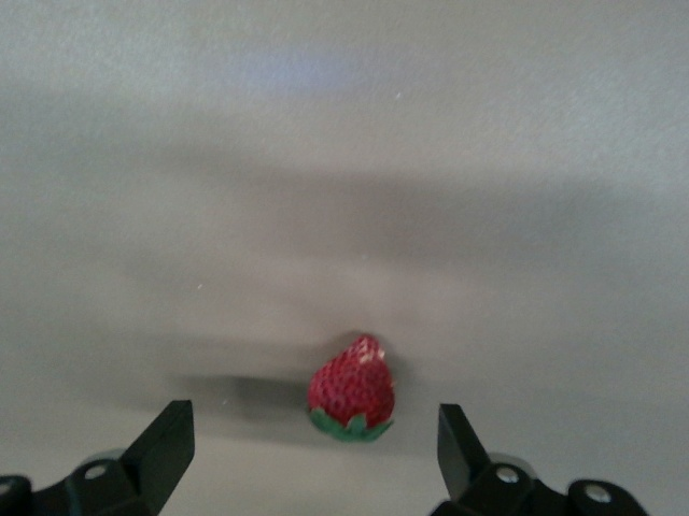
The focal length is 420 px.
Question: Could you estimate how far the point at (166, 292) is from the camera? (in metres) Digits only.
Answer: 0.154

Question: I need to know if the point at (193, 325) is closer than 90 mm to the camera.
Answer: No

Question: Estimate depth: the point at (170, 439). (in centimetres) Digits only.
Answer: 13.0

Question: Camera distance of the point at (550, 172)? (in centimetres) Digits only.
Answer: 14.2

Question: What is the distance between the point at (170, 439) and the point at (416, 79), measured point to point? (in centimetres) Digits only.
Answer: 13.8

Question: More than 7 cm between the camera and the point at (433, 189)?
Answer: Yes

